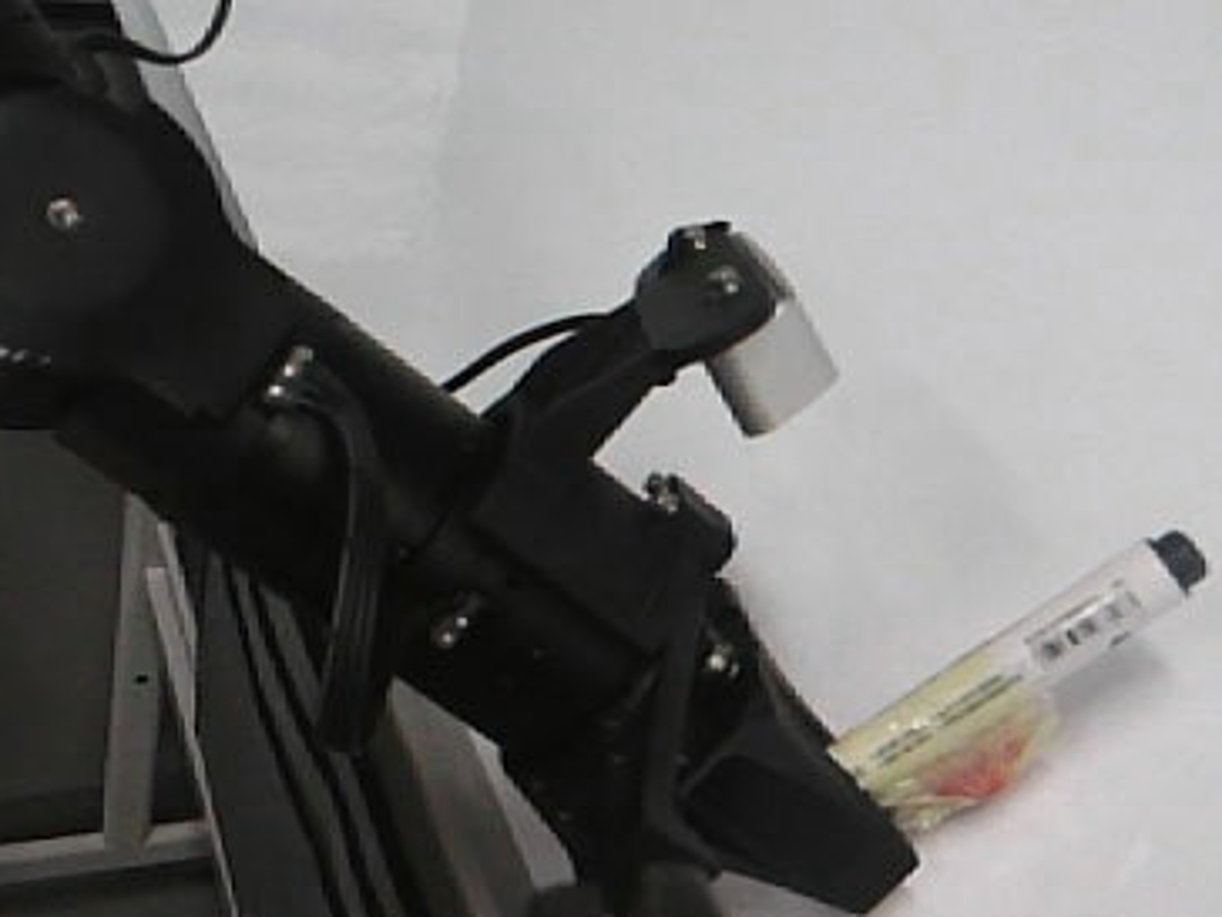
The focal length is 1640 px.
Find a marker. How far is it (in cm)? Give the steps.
Location: (968, 727)
Endpoints: (873, 797), (1207, 571)
Apparent span = √((1207 - 873)² + (797 - 571)²) = 403 px
Actual span ≈ 9.2 cm
Distance = focal length × actual span / apparent span = 1640 × 9.2 / 403 = 37.4 cm
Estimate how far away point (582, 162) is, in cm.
59.5
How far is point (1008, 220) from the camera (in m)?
0.472
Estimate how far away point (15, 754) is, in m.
1.265
